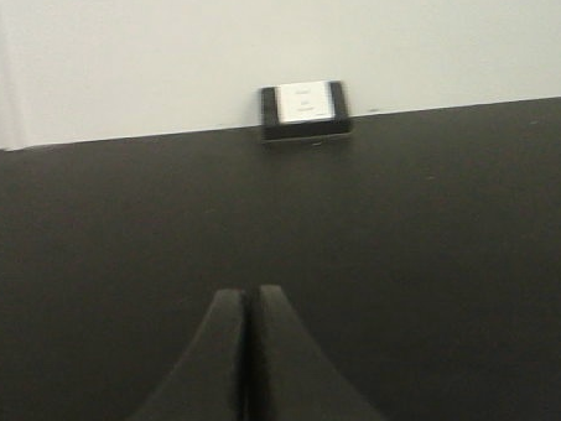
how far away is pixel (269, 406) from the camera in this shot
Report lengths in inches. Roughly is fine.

3 inches

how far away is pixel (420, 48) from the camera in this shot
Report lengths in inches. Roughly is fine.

41 inches

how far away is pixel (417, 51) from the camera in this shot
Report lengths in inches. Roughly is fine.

41 inches

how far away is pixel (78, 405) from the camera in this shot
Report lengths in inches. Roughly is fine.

18 inches

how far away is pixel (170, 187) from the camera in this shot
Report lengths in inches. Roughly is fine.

33 inches

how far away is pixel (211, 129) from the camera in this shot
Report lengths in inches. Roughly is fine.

41 inches

